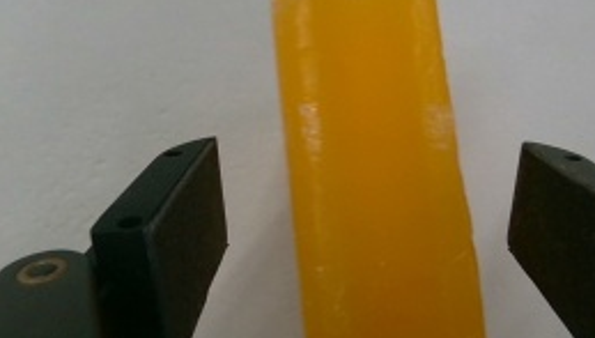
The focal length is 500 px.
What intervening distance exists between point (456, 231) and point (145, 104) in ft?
0.358

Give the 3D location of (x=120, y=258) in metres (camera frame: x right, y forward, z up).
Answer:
(-0.026, 0.076, -0.013)

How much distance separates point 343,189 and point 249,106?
0.259ft

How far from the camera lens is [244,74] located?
0.515 ft

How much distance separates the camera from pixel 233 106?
0.155 metres

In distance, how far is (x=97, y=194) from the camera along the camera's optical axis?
0.152 m

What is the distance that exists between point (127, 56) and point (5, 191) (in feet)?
0.177

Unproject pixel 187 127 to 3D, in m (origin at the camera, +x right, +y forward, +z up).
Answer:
(-0.033, 0.155, 0.012)

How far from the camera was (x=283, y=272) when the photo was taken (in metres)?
0.144

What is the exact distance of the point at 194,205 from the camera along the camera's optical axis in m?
0.093

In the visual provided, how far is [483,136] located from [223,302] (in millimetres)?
92

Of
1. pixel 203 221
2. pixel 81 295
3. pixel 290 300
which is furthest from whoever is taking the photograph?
pixel 290 300

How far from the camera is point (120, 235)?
7.5cm

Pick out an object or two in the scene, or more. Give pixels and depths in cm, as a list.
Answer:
- orange bar [382,224]: 8.1 cm

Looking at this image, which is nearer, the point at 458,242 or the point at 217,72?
the point at 458,242

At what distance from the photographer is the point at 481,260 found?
14.1cm

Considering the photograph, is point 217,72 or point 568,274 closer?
point 568,274

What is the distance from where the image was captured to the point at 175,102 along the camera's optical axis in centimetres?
15.6
